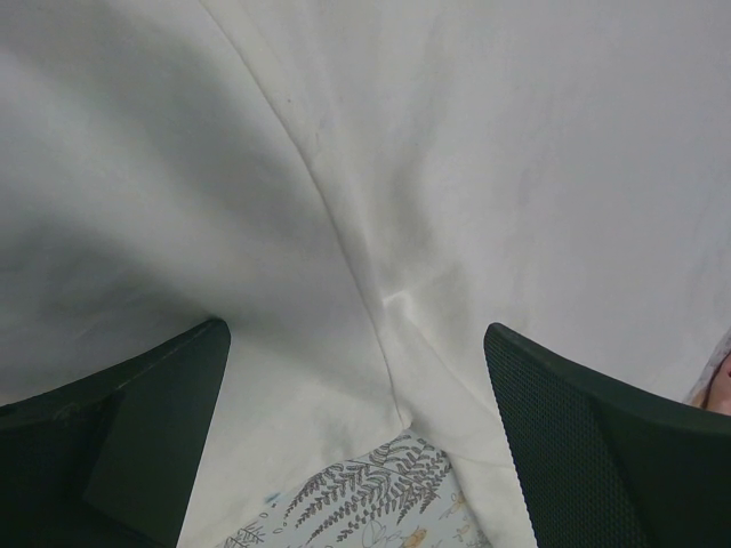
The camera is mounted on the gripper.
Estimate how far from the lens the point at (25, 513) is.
That's 64 mm.
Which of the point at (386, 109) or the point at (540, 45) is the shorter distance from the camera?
The point at (386, 109) is closer to the camera.
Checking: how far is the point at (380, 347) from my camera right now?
I'd say 199 mm.
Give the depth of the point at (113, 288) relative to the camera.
Maybe 128 mm.
